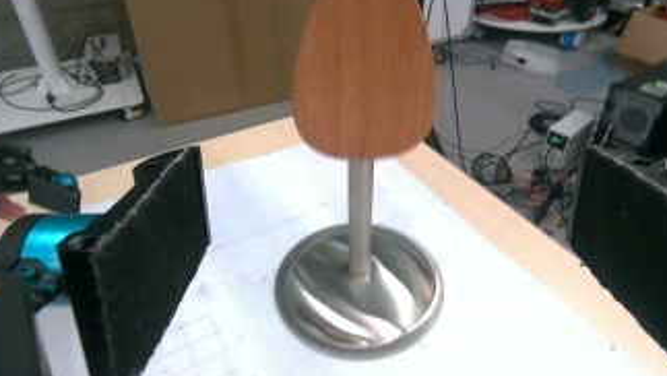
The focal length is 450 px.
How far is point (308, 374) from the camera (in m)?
0.331
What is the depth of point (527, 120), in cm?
190.7
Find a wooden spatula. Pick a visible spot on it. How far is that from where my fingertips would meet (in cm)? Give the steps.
Where the fingertips would meet: at (376, 178), depth ≈ 11.2 cm
Wooden spatula: at (364, 96), depth ≈ 23.9 cm
Forward = object depth − fingertip depth = 23.9 − 11.2 = 12.7 cm
Right of the fingertips ≈ 0.4 cm
Down from the fingertips ≈ -3.6 cm
Total distance = √(forward² + right² + down²) = √(12.7² + 0.4² + (-3.6)²) = 13.2 cm
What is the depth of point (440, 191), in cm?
51.9
